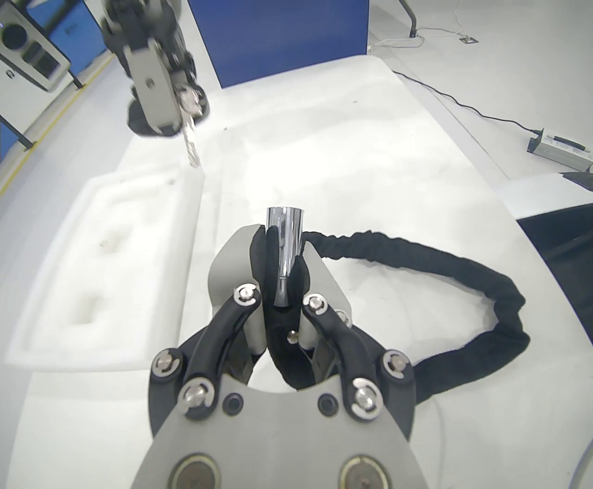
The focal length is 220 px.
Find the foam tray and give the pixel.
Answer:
[138, 198]

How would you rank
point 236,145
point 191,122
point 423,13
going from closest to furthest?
point 191,122
point 236,145
point 423,13

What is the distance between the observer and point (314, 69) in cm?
50.8

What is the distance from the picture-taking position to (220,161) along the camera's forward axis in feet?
1.269

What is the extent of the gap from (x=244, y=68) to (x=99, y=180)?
1.542ft

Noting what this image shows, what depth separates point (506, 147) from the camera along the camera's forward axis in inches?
40.99

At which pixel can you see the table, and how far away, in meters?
(347, 152), 0.336 meters

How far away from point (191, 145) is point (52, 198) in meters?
2.303

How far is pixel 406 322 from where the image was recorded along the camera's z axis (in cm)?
20.0

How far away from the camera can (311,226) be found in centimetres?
27.8

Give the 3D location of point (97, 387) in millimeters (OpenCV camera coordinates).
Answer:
(-196, 147, 218)

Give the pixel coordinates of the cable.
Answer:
(464,273)

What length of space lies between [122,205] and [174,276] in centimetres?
16.6

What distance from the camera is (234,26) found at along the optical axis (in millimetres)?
495

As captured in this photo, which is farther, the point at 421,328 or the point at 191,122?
the point at 421,328

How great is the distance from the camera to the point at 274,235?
0.357ft

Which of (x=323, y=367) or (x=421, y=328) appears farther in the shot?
(x=421, y=328)

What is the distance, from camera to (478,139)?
1.103 metres

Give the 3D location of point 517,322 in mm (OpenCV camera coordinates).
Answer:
(185, 59, 162)

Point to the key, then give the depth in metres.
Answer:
[192,147], 0.148 metres

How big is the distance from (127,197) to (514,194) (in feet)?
2.835
